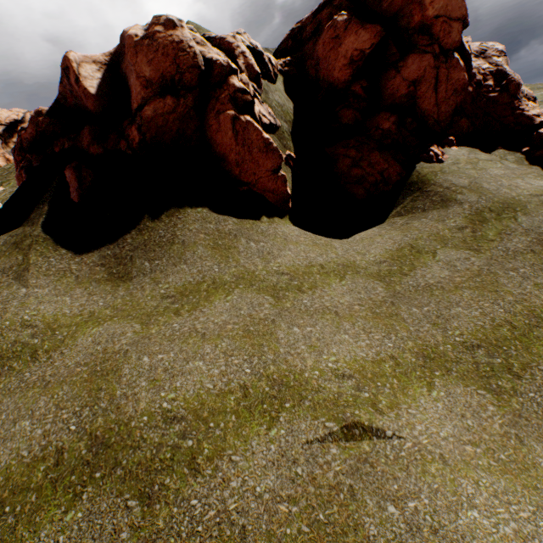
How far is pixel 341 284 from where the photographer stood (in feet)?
23.9

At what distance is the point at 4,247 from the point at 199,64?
8.14 meters

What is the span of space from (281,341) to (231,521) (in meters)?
2.86

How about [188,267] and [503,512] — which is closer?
[503,512]

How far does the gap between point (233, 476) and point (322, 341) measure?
287 centimetres

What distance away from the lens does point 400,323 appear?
20.7ft

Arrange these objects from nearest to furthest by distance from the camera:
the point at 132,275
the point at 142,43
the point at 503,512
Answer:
the point at 503,512, the point at 132,275, the point at 142,43

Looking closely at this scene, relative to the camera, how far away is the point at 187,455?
407 cm

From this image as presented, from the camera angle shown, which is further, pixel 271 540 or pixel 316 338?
pixel 316 338

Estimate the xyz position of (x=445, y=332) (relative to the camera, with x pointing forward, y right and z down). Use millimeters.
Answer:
(6188, 3954, 1383)

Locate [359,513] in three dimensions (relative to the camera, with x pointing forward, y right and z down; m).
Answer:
(3.55, 1.15, 3.17)

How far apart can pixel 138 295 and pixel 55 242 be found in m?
3.45

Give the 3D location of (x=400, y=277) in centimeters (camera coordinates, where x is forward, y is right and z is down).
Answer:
(757, 361, 18)

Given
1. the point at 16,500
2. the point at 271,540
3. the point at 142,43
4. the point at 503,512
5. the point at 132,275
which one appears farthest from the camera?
the point at 142,43

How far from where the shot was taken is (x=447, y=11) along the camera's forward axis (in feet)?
35.8

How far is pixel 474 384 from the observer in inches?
206

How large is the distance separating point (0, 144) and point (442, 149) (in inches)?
2356

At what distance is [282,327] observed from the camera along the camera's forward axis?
19.5 feet

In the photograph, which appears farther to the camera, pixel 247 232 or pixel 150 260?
pixel 247 232

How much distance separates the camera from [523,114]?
12.2 m

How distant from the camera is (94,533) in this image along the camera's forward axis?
11.9 feet

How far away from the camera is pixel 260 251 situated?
26.5ft

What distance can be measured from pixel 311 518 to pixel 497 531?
7.49 ft
